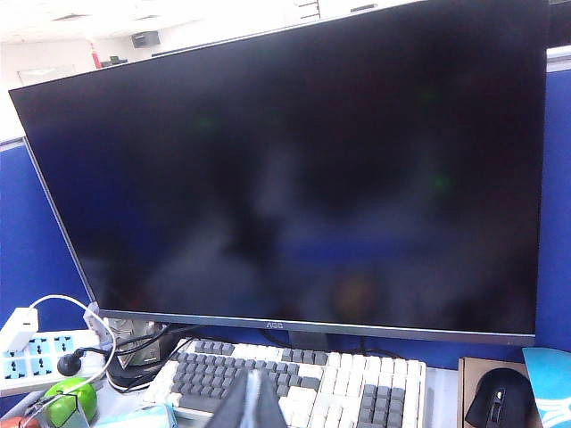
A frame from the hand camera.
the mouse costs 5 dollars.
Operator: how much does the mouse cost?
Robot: the mouse costs 5 dollars.
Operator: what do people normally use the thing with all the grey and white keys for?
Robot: it's used for typing on a computer.
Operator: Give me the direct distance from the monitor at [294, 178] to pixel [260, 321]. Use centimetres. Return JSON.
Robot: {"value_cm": 22.8}
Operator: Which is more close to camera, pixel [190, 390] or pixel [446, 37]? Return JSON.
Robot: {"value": "pixel [446, 37]"}
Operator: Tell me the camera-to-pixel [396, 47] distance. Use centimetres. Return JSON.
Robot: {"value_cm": 36.0}
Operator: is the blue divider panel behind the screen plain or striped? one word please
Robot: plain
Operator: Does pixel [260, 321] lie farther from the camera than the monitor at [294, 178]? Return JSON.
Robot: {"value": true}
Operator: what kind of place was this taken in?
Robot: an office desk or cubicle
